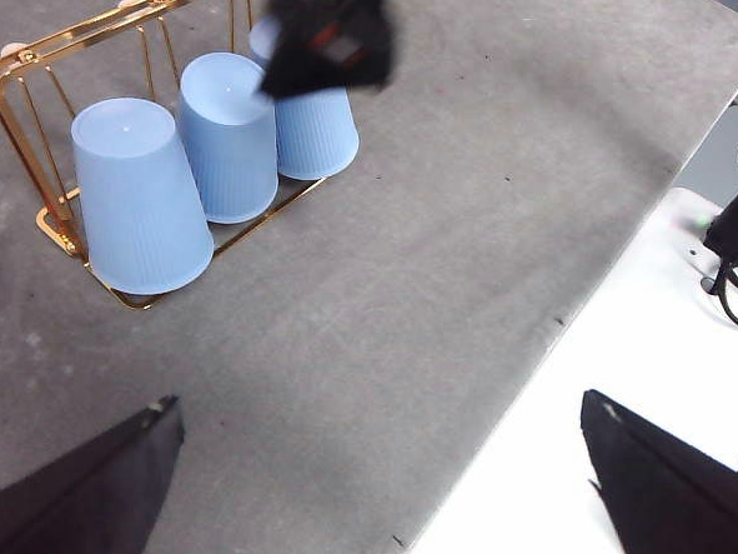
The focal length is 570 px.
Who's farther from the camera here, point (473, 85) or the cups at (230, 130)?
Point (473, 85).
Measure the straight-line distance from the cups at (230, 130) to point (473, 85). No need to be exact.
14 in.
Point (597, 298) and point (66, 63): how much farther off is the second one? No need to be exact.
3 in.
Guess how far point (30, 444) is from the lens. No need to be exact.
15 in.
How far away from the viewer does point (495, 500) sit? No need to be exact.
15 in.
What's the 3D distance point (597, 298) to point (30, 444)? No need to be exact.
18 in.
what depth is point (356, 75) at
No need to be exact.
13 in.
